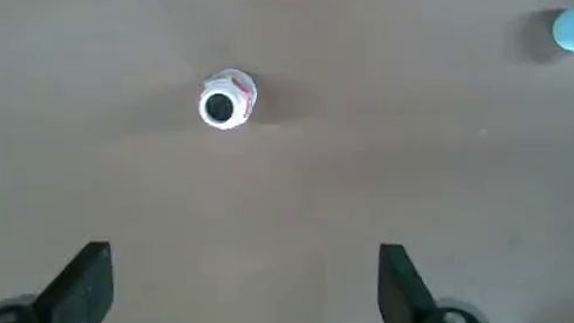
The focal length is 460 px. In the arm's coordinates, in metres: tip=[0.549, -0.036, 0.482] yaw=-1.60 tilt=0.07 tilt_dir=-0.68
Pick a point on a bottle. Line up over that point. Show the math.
Bottle: at (225, 101)
Spot straight below the gripper: (257, 115)
Offset right in the picture ≈ -0.030 m
Offset up in the picture ≈ 0.030 m
Picture right, in the arm's axes = (cos(yaw), sin(yaw)) = (cos(-1.60), sin(-1.60)) = (-0.029, -1.000)
Picture up, in the arm's axes = (-sin(yaw), cos(yaw)) = (1.000, -0.029)
Move = offset right · picture right + offset up · picture up = -0.030 · (-0.029, -1.000) + 0.030 · (1.000, -0.029) = (0.031, 0.029) m
New position = tip + move = (0.549, -0.036) + (0.031, 0.029) = (0.580, -0.007) m
Length of the move = √(0.031² + 0.029²) = 0.042 m
Already lined up (within 0.02 m)? 0.042 ≥ 0.02, so no
